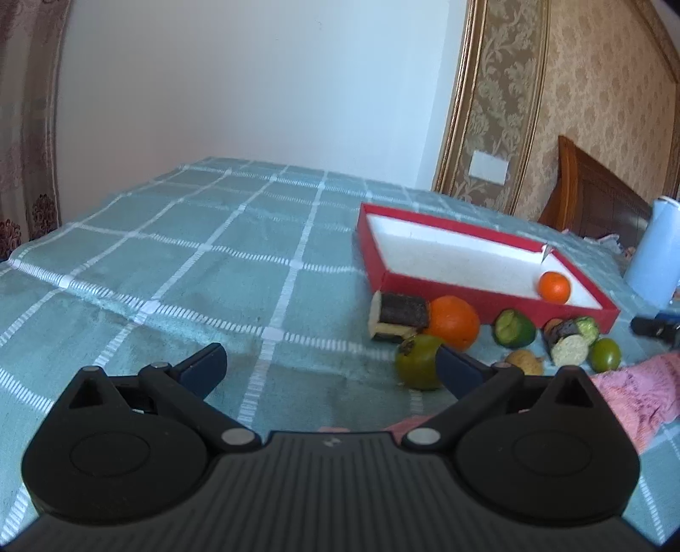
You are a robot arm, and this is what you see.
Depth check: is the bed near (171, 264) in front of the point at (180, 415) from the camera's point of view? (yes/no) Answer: no
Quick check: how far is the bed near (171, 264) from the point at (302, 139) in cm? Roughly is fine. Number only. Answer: 71
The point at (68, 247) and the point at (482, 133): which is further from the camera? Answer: point at (482, 133)
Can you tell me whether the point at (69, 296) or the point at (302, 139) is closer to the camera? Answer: point at (69, 296)
